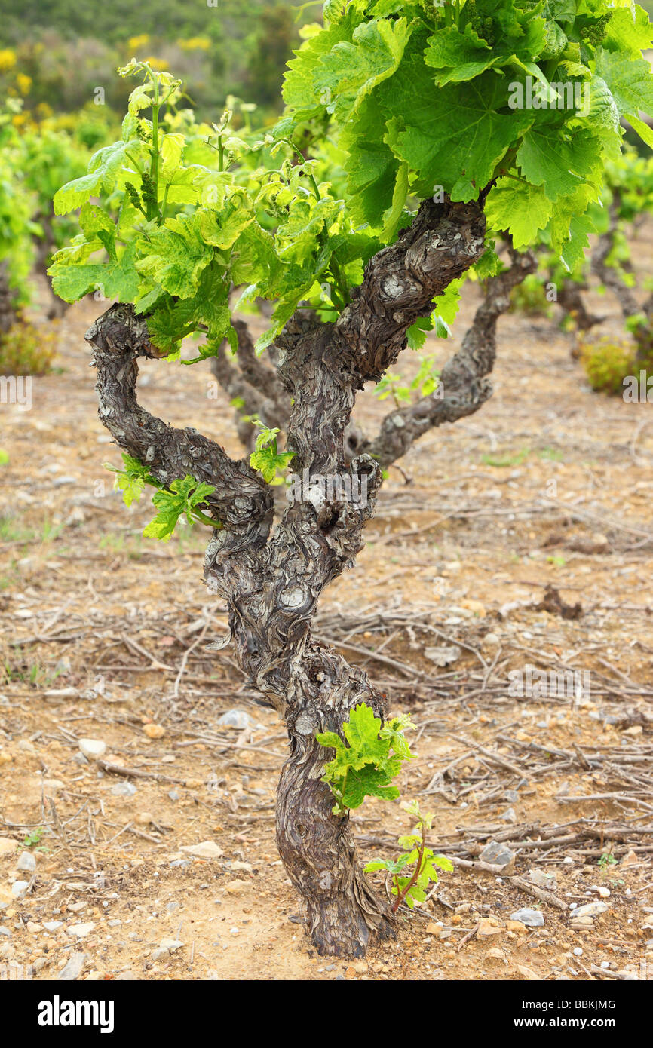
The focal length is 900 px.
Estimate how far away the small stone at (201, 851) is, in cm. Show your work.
Edge pixels: (179, 850), (222, 850)
Real size: about 14.7 cm
Size in the image = 222 - 179 = 43 px
Distance from the camera = focal length * real size / size in the image = 900 * 14.7 / 43 = 307.7 cm
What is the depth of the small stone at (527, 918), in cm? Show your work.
Edge pixels: (511, 914), (544, 924)
Real size: about 10.5 cm
Size in the image = sqrt((544 - 511)^2 + (924 - 914)^2) = 34 px
Distance from the camera = focal length * real size / size in the image = 900 * 10.5 / 34 = 277.9 cm
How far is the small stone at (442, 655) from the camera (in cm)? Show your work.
Edge pixels: (424, 655), (460, 653)
Real size: about 18.1 cm
Size in the image = sqrt((460 - 424)^2 + (655 - 653)^2) = 36 px
Distance from the camera = focal length * real size / size in the image = 900 * 18.1 / 36 = 452.5 cm
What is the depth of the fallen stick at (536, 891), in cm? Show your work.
Edge pixels: (507, 877), (567, 907)
Real size: about 21.2 cm
Size in the image = sqrt((567 - 507)^2 + (907 - 877)^2) = 67 px
Distance from the camera = focal length * real size / size in the image = 900 * 21.2 / 67 = 284.8 cm
